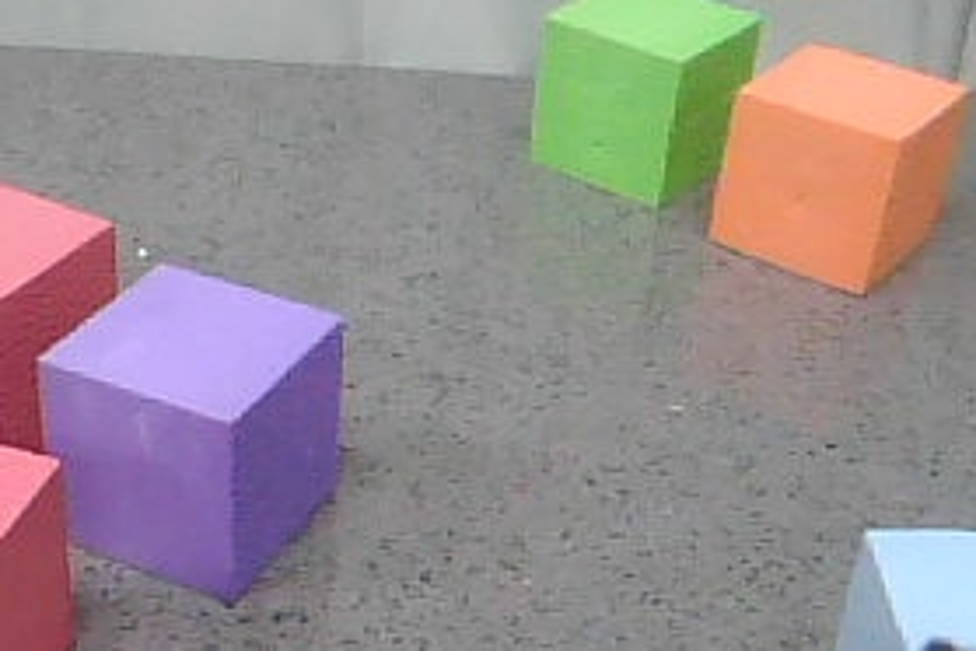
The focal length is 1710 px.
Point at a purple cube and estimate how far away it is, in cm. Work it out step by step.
Location: (197, 397)
Edges: (143, 567), (229, 286)
Span in pixels = √((229 - 143)² + (567 - 286)²) = 294 px
Real span ≈ 8.1 cm
Depth = focal length · real span / span in pixels = 1710 · 8.1 / 294 = 47.1 cm
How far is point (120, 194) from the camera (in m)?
0.651
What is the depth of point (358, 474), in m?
0.512
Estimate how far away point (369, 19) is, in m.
0.745
